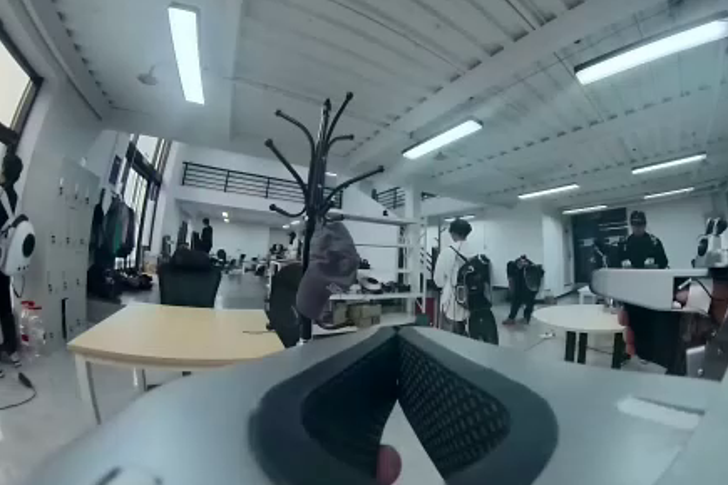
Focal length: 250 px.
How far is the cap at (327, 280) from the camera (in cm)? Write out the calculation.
Real span ≈ 26.4 cm
Endpoints: (317, 318), (343, 226)
Span in pixels = √((343 − 317)² + (318 − 226)²) = 96 px
Depth = focal length × real span / span in pixels = 250 × 26.4 / 96 = 68.8 cm
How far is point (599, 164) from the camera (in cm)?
374.6
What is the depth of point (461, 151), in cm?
367.9
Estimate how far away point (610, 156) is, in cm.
338.0
